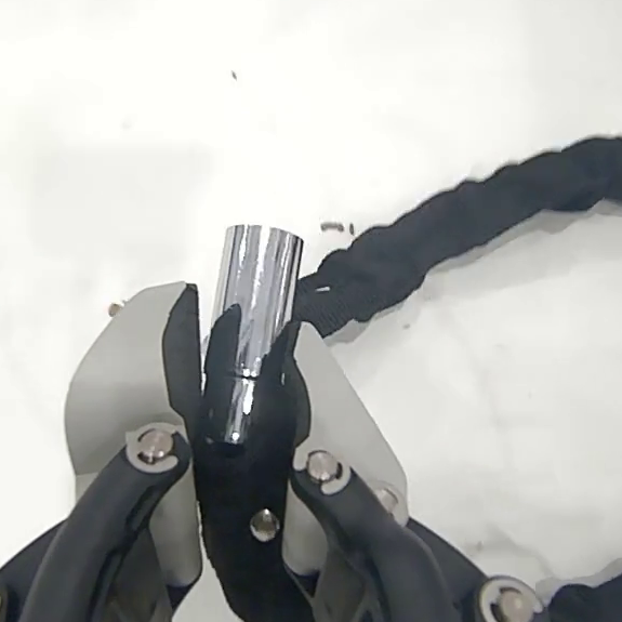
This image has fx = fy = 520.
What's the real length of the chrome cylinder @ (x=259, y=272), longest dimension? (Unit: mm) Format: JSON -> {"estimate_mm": 53}
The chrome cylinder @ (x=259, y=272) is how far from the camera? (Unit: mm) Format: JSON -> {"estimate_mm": 123}
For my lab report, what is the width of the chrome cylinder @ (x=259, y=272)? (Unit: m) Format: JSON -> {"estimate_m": 0.015}
